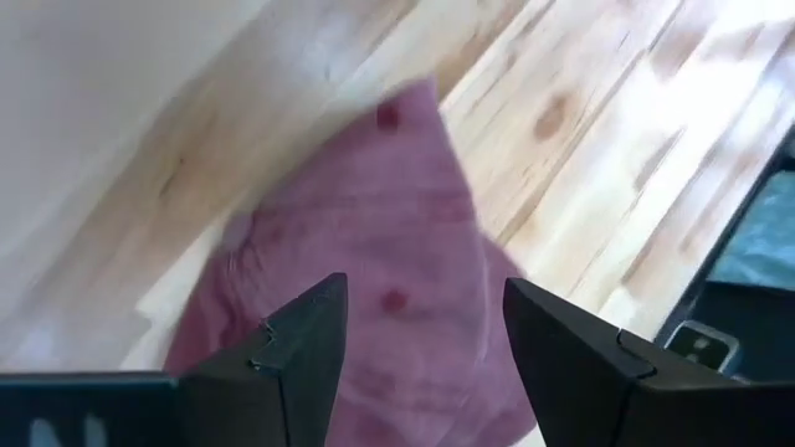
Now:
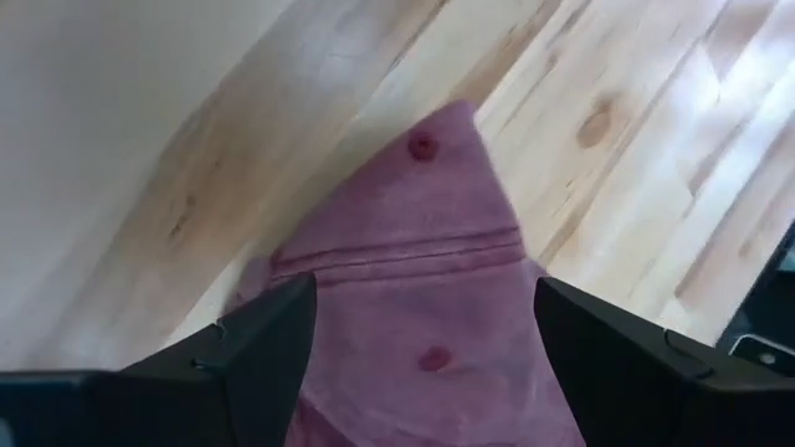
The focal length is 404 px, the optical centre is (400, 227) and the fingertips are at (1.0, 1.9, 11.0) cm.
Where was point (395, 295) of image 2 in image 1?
[362, 245]
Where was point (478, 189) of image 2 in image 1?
[436, 156]
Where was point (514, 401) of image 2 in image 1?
[465, 347]
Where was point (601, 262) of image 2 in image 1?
[554, 248]
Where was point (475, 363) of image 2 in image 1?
[430, 307]
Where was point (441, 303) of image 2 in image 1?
[400, 252]
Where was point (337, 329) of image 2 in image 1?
[310, 272]
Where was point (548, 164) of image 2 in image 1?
[506, 153]
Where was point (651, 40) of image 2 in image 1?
[601, 48]
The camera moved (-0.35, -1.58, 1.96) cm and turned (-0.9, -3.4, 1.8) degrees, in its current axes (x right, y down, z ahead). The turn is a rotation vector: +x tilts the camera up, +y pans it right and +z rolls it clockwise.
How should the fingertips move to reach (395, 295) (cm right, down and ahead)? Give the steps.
In image 1: (362, 245)
Lens distortion: small
Without the rotation = (362, 245) rotated by (0.9, 3.4, -1.8) degrees = (387, 239)
Disparity in y = 239 - 295 = -56 px
Pixels from centre = 239 - 227 = 12 px
Depth = (focal length * move down - pixels from centre * move ahead) / disparity = (404 * (-1.58) - 12 * 1.96) / (-56) = (-638.32 - 23.52) / (-56) = -661.84 / (-56) = 11.8 cm
Right of the camera = (x - centre x) * depth / focal length = (395 - 400) * 11.8 / 404 = -0.1 cm
Down from the camera = (y - centre y) * depth / focal length = (295 - 227) * 11.8 / 404 = 2.0 cm
Offset = (right, down, depth) - fingertips = (-0.1, 2.0, 11.8) - (1.0, 1.9, 11.0) = (-1.1, 0.1, 0.8) cm
Would the fingertips close on that exact spot? maybe
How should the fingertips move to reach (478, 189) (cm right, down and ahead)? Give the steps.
In image 1: (436, 156)
Lens distortion: small
Without the rotation = (436, 156) rotated by (0.9, 3.4, -1.8) degrees = (458, 147)
Disparity in y = 147 - 189 = -42 px
Pixels from centre = 147 - 227 = -80 px
Depth = (focal length * move down - pixels from centre * move ahead) / disparity = (404 * (-1.58) - (-80) * 1.96) / (-42) = (-638.32 - (-156.8)) / (-42) = -481.52 / (-42) = 11.5 cm
Right of the camera = (x - centre x) * depth / focal length = (478 - 400) * 11.5 / 404 = 2.2 cm
Down from the camera = (y - centre y) * depth / focal length = (189 - 227) * 11.5 / 404 = -1.1 cm
Offset = (right, down, depth) - fingertips = (2.2, -1.1, 11.5) - (1.0, 1.9, 11.0) = (1.2, -3.0, 0.5) cm
Would the fingertips close on that exact spot? no
